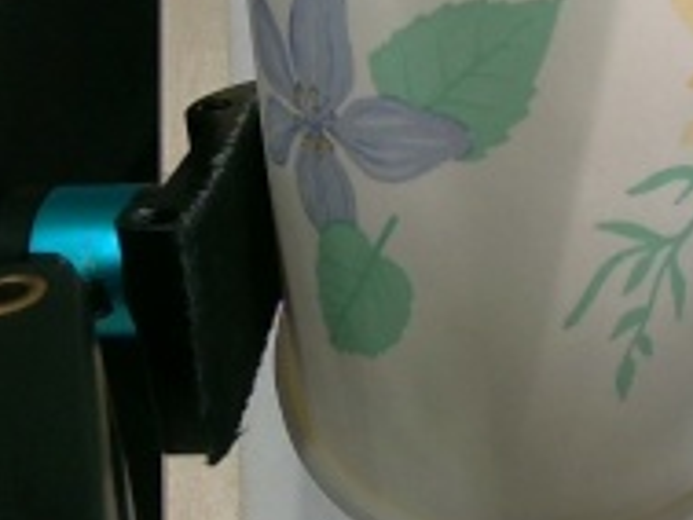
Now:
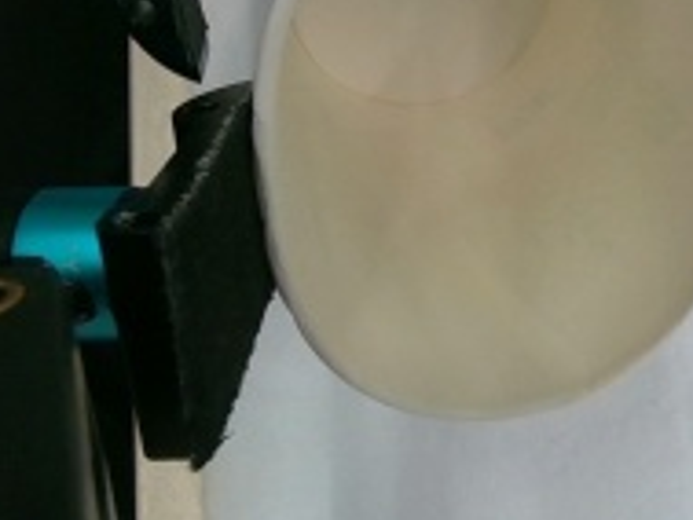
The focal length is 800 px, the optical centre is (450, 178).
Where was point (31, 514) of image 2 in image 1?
on the gripper
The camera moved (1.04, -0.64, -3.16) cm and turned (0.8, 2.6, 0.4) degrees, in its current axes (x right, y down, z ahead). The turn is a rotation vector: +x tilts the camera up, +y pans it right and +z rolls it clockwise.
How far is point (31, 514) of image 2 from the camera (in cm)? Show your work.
In image 1: it moves with the camera, so can't triangulate
Depth by eye ~ 4.8 cm
